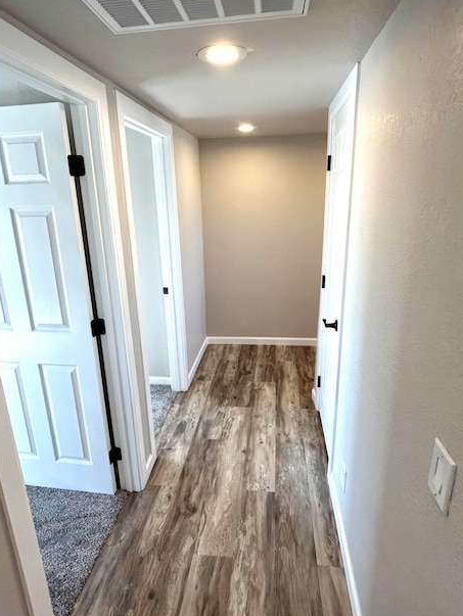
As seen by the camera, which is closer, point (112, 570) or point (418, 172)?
point (418, 172)

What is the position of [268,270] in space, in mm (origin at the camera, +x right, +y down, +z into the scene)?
(386, -410, 3711)

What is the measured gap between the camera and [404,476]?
0.98 meters

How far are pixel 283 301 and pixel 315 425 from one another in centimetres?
150

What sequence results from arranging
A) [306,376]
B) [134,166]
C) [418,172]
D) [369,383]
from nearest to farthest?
[418,172], [369,383], [134,166], [306,376]

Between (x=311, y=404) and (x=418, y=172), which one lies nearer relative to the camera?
(x=418, y=172)

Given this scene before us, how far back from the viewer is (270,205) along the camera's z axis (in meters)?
3.50

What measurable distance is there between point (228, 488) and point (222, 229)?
8.02 ft

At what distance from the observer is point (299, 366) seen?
11.4 ft

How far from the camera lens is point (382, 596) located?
114 centimetres

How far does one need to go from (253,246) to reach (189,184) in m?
0.96

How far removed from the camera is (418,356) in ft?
2.89

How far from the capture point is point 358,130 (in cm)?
152

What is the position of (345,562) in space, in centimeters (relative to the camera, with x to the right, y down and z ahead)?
(51, 114, 163)

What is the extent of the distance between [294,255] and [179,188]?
1452mm

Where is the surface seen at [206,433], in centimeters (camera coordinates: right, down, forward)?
(-18, 90, 257)

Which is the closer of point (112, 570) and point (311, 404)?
point (112, 570)

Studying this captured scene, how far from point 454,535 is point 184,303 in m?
2.47

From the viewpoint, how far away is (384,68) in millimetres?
1134

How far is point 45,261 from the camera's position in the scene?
5.42 ft

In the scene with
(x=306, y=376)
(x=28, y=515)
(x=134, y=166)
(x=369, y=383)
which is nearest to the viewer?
(x=28, y=515)

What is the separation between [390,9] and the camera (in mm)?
1025

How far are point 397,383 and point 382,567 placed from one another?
1.98 ft
